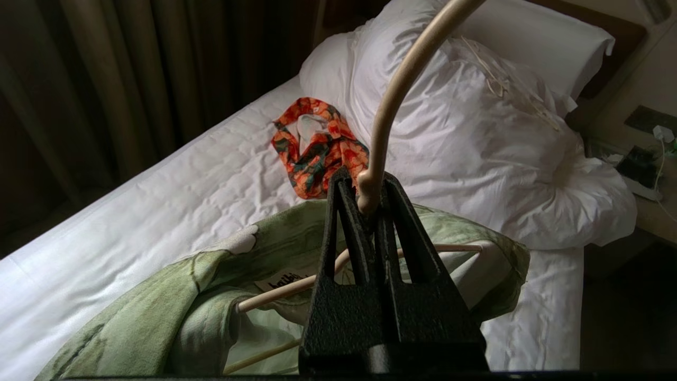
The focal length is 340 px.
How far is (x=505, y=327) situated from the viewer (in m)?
0.78

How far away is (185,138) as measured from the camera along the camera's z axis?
170.4cm

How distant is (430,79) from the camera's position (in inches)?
35.81

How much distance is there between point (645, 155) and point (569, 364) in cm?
110.6

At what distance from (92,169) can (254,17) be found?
1072mm

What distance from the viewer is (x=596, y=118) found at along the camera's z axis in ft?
4.76

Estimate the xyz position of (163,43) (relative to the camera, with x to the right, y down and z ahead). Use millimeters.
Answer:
(-738, -624, 1425)

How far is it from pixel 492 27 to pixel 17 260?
4.807ft

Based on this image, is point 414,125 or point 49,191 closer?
point 414,125

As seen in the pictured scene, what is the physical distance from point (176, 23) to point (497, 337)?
5.228ft

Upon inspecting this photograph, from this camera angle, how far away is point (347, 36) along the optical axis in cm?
122.1

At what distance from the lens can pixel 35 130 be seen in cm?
125.3

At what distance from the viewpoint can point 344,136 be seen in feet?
3.31

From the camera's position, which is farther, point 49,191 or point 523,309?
point 49,191

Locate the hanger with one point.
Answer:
[394,100]

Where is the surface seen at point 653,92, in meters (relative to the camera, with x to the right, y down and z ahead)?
(1.224, -0.387, 1.315)

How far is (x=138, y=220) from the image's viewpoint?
82.1 cm

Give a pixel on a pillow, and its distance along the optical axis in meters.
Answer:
(534, 32), 1.124 meters

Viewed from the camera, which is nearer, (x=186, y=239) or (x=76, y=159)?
(x=186, y=239)
